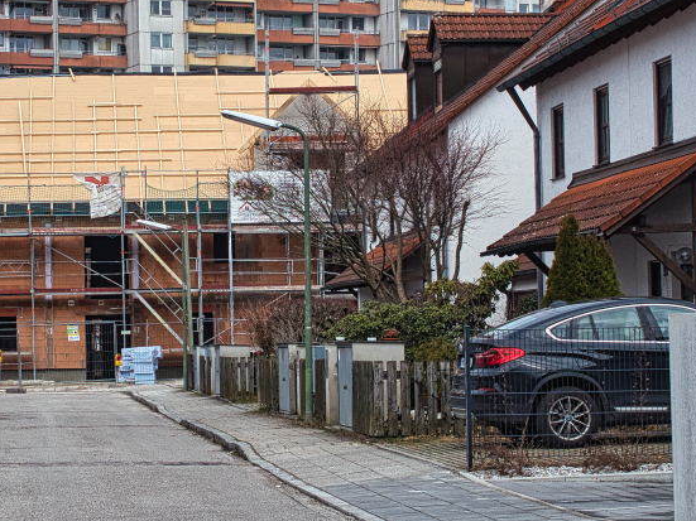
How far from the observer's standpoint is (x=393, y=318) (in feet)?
73.4

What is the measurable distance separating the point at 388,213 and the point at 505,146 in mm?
3336

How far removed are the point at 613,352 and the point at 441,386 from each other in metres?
4.10

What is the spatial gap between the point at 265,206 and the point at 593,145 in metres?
15.4

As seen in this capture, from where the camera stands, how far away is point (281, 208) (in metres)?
35.4

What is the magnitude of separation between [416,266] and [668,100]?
1466cm

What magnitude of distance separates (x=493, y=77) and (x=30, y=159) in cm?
2995

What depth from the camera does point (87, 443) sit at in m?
22.1

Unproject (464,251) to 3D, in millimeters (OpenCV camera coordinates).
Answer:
(2746, -212, 35101)

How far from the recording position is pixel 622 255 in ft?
78.8

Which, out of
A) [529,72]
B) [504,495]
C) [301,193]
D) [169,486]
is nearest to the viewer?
[504,495]

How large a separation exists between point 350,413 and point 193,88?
4493 cm

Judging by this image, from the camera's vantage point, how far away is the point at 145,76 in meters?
64.3

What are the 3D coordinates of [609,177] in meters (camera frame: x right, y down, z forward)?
(4.27, -1.37, 24.38)

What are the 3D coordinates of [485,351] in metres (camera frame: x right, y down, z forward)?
(1.43, 0.94, 15.42)

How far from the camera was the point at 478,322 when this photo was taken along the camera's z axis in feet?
76.0

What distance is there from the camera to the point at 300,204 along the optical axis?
34.8 metres

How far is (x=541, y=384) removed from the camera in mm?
15214

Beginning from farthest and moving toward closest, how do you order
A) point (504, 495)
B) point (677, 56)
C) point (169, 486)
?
point (677, 56)
point (169, 486)
point (504, 495)

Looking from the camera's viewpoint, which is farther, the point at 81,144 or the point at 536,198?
the point at 81,144

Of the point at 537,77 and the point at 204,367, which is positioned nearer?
the point at 537,77

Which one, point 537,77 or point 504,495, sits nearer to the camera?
point 504,495

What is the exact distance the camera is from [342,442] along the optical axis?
1948 cm
